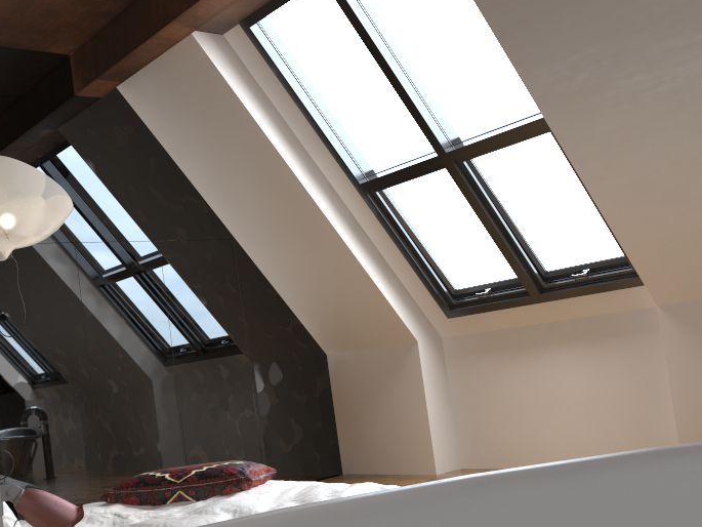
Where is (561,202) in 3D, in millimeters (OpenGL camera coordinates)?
(1279, 369, -5577)

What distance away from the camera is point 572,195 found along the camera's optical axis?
550cm

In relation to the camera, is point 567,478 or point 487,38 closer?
point 567,478

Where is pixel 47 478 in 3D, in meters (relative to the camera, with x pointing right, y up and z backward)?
(-2.00, -1.42, -5.91)

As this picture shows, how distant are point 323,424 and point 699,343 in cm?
332

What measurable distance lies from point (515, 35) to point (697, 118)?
0.97 m

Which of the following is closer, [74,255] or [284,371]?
[74,255]

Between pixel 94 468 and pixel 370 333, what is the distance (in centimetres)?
228

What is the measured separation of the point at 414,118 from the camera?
5647 mm

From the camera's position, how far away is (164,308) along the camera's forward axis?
6.70 metres

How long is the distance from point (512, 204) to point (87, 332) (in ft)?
9.90

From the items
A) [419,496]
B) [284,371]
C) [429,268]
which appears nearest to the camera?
[419,496]

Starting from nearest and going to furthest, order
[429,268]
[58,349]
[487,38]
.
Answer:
[487,38]
[58,349]
[429,268]

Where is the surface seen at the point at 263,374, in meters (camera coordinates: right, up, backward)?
(-0.69, -0.88, -7.16)

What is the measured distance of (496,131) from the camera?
5425 millimetres

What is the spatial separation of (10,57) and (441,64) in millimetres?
3004

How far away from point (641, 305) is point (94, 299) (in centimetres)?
366

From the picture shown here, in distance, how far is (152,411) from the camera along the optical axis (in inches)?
255

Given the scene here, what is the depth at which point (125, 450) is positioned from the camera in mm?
6298

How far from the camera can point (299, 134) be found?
20.8 ft

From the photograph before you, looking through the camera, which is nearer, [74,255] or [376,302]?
[74,255]

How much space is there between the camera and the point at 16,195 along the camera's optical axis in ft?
7.61

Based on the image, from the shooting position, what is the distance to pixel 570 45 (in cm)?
453
